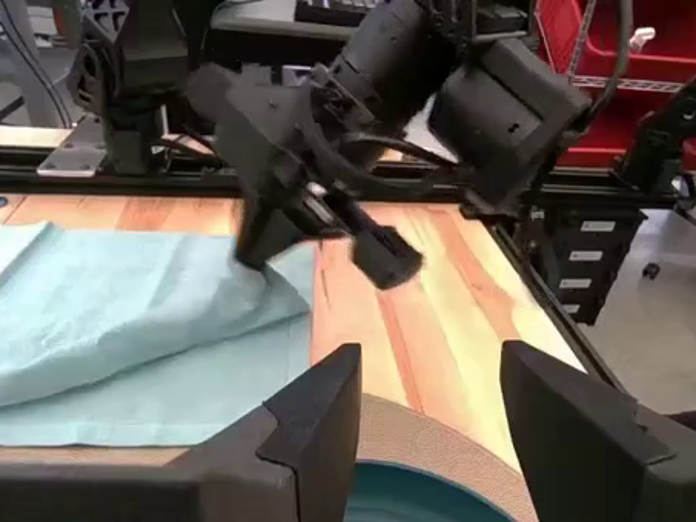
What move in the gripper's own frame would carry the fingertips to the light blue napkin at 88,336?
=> 20.4 cm left / 8.7 cm down / 19.0 cm forward
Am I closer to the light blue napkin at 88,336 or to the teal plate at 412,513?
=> closer: the teal plate
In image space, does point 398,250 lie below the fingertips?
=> no
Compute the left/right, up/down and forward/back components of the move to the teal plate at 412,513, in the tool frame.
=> 0.1 cm right / 13.1 cm down / 9.0 cm forward
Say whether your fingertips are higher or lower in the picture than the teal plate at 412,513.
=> higher
